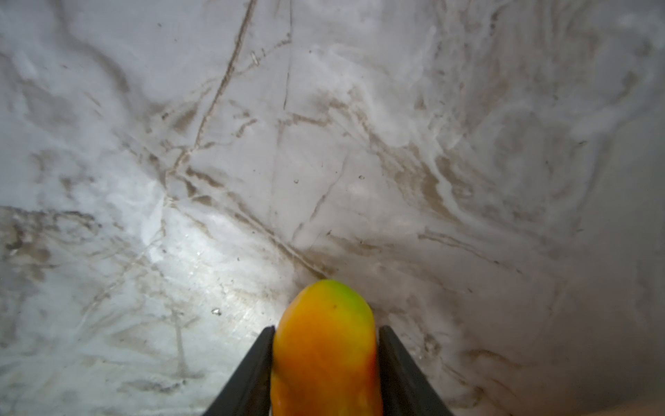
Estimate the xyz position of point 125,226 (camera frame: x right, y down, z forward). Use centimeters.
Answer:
(-9.0, 0.9, 10.4)

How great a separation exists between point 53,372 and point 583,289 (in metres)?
0.258

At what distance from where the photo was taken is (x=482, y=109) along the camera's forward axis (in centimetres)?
10.3

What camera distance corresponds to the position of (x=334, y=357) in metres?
0.075

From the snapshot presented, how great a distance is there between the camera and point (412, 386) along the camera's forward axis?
0.209ft

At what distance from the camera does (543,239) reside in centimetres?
11.0

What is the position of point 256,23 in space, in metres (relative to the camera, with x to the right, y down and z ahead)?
(-0.029, -0.070, 0.097)

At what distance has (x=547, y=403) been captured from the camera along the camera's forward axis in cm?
11.9

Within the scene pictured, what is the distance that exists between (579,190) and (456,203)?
0.058m

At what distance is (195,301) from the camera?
10.9 centimetres

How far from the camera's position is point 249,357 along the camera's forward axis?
0.075 m

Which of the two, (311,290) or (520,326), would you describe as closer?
(311,290)

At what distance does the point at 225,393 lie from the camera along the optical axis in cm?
6.2

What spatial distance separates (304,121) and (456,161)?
0.070 metres

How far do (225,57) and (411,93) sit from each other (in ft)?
0.263

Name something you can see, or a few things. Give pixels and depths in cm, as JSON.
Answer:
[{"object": "marble table", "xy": [359, 144], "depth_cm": 10.3}, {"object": "mango", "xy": [324, 356], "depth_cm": 7.5}]
